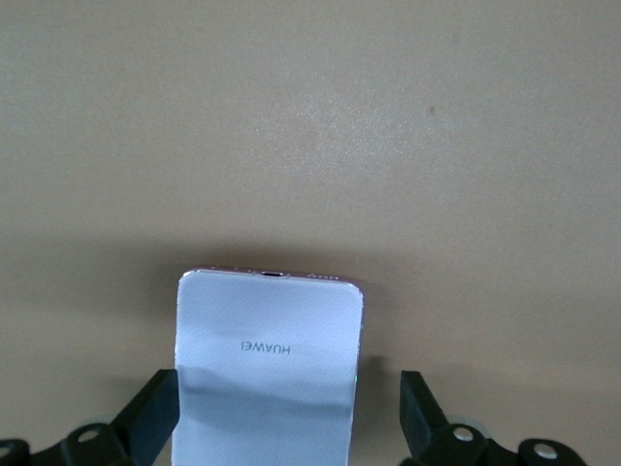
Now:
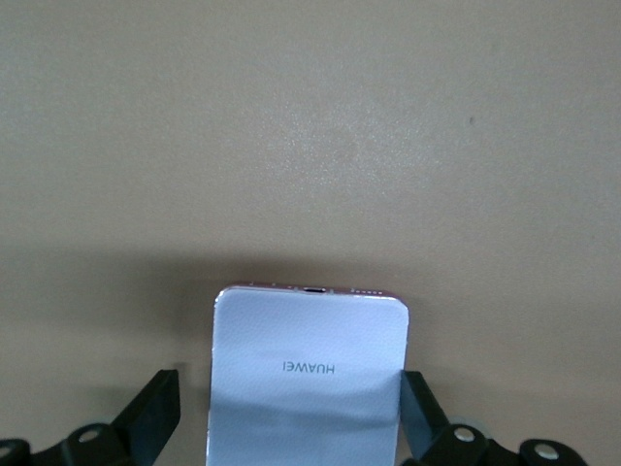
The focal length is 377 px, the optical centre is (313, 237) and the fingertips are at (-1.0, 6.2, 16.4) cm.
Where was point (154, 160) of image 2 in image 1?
[123, 148]
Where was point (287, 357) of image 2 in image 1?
[246, 337]
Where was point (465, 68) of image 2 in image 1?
[426, 59]
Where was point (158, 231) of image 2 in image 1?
[128, 217]
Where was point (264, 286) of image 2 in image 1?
[224, 270]
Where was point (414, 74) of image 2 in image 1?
[376, 64]
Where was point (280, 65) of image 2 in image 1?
[244, 56]
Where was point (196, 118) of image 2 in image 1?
[163, 108]
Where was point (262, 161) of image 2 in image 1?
[227, 150]
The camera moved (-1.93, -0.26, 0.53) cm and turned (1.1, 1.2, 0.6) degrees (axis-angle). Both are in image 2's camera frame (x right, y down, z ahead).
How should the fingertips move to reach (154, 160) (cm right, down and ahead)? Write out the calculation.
In image 1: (123, 148)
Lens distortion: small
With the camera's turn undone = (123, 148) rotated by (-1.1, -1.2, -0.6) degrees = (113, 157)
Disparity in x = 113 - 154 = -41 px
Pixels from centre = 113 - 313 = -200 px
Depth = (focal length * move right - pixels from centre * move ahead) / disparity = (377 * (-1.93) - (-200) * 0.53) / (-41) = (-727.61 - (-106)) / (-41) = -621.61 / (-41) = 15.2 cm
Right of the camera = (x - centre x) * depth / focal length = (154 - 313) * 15.2 / 377 = -6.4 cm
Down from the camera = (y - centre y) * depth / focal length = (160 - 237) * 15.2 / 377 = -3.1 cm
From the fingertips = (right, down, depth) - fingertips = (-6.4, -3.1, 15.2) - (-1.0, 6.2, 16.4) = (-5.4, -9.3, -1.2) cm
Would the fingertips close on that exact spot? no
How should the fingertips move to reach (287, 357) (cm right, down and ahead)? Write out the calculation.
In image 1: (246, 337)
Lens distortion: small
With the camera's turn undone = (246, 337) rotated by (-1.1, -1.2, -0.6) degrees = (239, 346)
Disparity in x = 239 - 287 = -48 px
Pixels from centre = 239 - 313 = -74 px
Depth = (focal length * move right - pixels from centre * move ahead) / disparity = (377 * (-1.93) - (-74) * 0.53) / (-48) = (-727.61 - (-39.22)) / (-48) = -688.39 / (-48) = 14.3 cm
Right of the camera = (x - centre x) * depth / focal length = (287 - 313) * 14.3 / 377 = -1.0 cm
Down from the camera = (y - centre y) * depth / focal length = (357 - 237) * 14.3 / 377 = 4.6 cm
From the fingertips = (right, down, depth) - fingertips = (-1.0, 4.6, 14.3) - (-1.0, 6.2, 16.4) = (0.0, -1.6, -2.1) cm
Would the fingertips close on that exact spot? maybe
